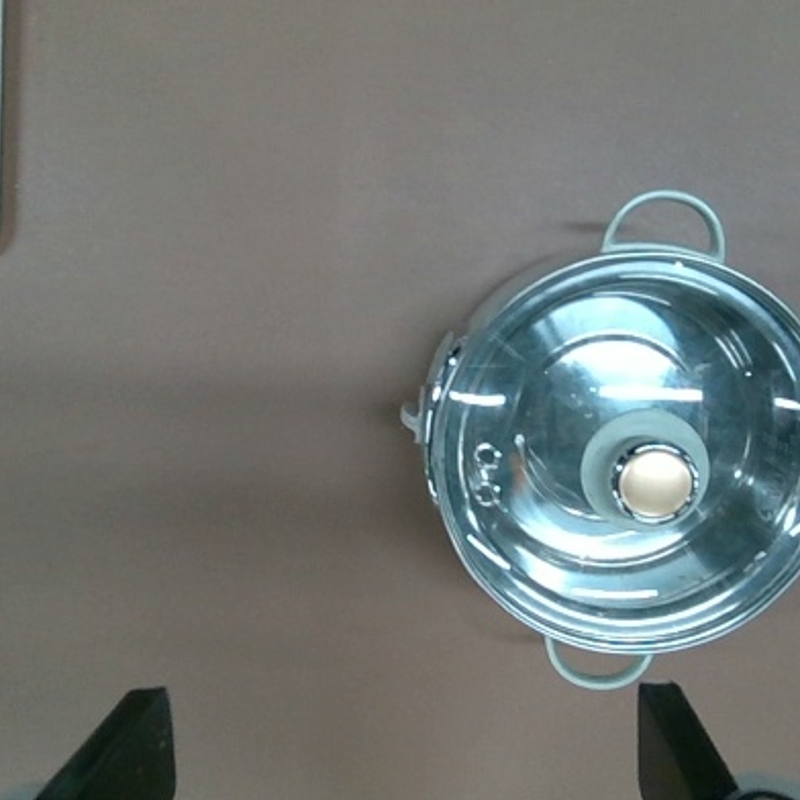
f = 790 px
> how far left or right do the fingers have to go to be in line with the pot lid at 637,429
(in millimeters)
Right 110 mm
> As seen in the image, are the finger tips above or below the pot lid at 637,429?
Below
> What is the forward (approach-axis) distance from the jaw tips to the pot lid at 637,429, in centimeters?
26.3 cm
